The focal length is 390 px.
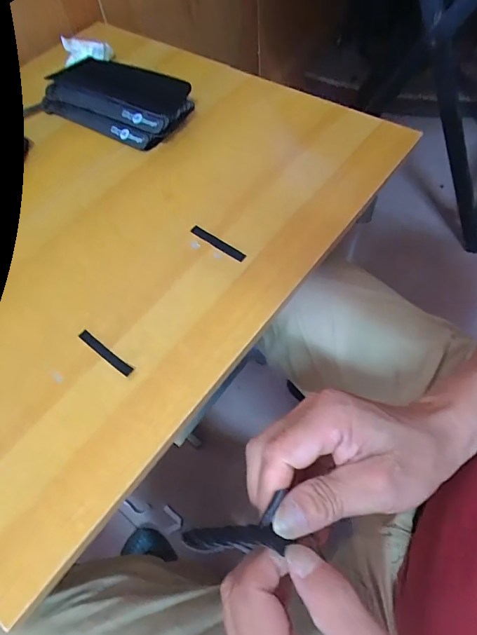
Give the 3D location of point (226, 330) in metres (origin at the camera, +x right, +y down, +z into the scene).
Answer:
(-0.010, 0.012, 0.350)

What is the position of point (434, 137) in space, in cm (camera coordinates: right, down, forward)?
(54.6, -50.1, 109.3)

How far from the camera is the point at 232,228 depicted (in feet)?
1.350

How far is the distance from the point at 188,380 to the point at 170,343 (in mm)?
39

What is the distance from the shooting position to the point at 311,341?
425 millimetres

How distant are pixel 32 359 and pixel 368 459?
0.292 meters

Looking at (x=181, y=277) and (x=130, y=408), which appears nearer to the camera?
(x=130, y=408)

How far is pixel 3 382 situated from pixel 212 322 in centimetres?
18.9

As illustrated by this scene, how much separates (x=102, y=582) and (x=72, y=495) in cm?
8.1

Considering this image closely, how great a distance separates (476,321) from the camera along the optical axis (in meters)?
1.254

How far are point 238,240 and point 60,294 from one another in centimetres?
18.4

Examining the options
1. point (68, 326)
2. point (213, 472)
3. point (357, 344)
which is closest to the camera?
point (68, 326)

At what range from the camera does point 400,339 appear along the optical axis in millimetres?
392

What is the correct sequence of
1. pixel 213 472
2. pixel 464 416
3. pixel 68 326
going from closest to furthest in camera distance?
pixel 464 416
pixel 68 326
pixel 213 472

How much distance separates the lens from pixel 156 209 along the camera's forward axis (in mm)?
428

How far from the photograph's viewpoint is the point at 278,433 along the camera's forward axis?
8.82 inches

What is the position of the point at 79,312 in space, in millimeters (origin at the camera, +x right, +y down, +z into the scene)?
(-151, -5, 374)

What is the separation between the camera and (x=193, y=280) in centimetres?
38.3

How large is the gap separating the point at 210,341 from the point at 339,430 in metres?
0.160

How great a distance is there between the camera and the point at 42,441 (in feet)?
1.030

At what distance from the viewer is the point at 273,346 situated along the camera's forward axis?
46.6cm

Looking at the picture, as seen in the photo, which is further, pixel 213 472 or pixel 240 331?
pixel 213 472
